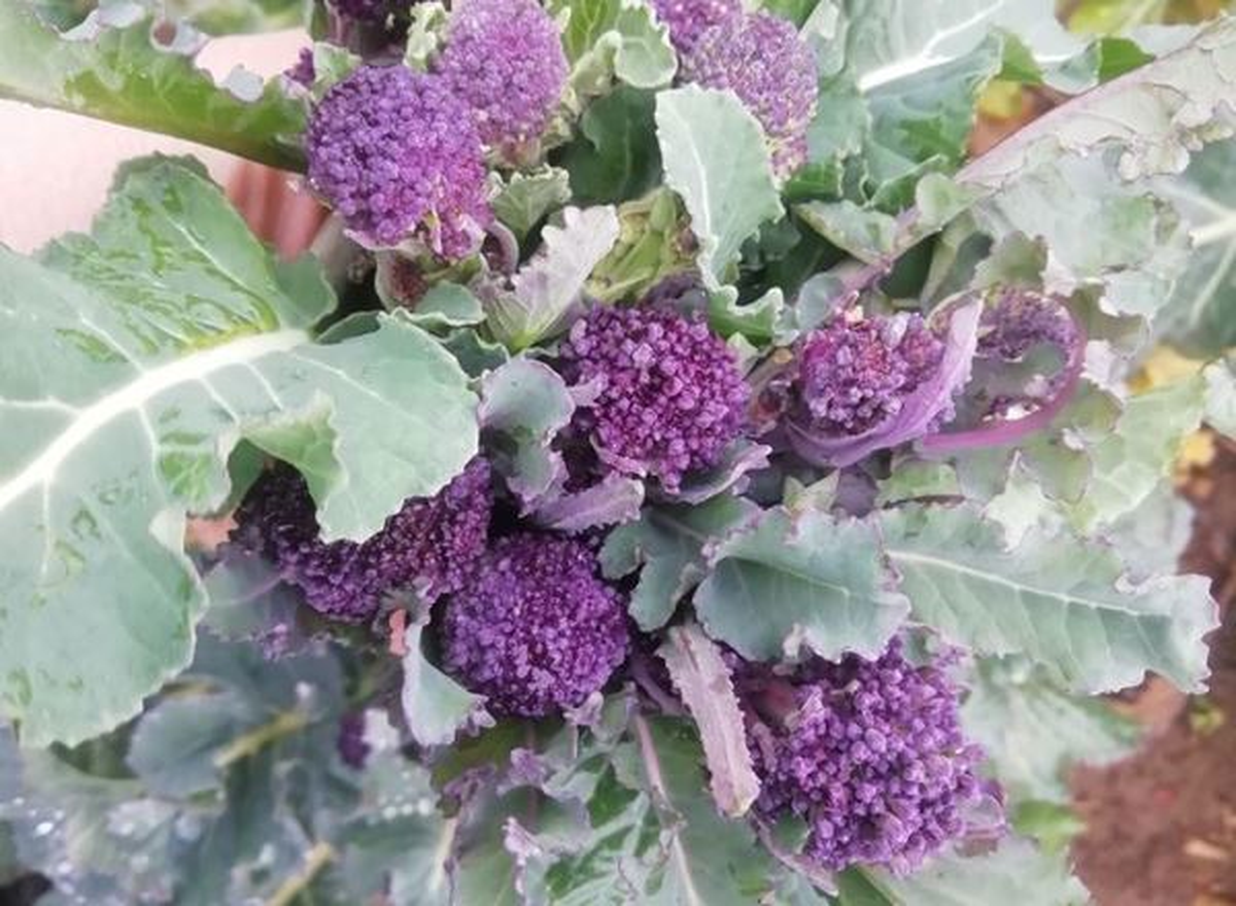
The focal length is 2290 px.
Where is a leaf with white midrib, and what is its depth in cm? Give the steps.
Pixel: (1047, 602)
Edges: (886, 544), (1204, 651)
Size in the image = √((1204 - 886)² + (651 - 544)²) = 336 px
Real size ≈ 7.9 cm
Distance = focal length · real size / size in the image = 2290 · 7.9 / 336 = 53.8 cm
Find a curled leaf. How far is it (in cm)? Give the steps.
Pixel: (713, 715)
Edges: (682, 626), (744, 812)
Size in the image = √((744 - 682)² + (812 - 626)²) = 196 px
Real size ≈ 4.4 cm
Distance = focal length · real size / size in the image = 2290 · 4.4 / 196 = 51.4 cm
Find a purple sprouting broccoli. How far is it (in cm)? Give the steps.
Pixel: (378, 559)
Edges: (233, 540), (485, 540)
Size in the image = 485 - 233 = 252 px
Real size ≈ 5.8 cm
Distance = focal length · real size / size in the image = 2290 · 5.8 / 252 = 52.7 cm
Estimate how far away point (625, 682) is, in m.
0.559
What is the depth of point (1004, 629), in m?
0.540
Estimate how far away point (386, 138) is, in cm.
49.6
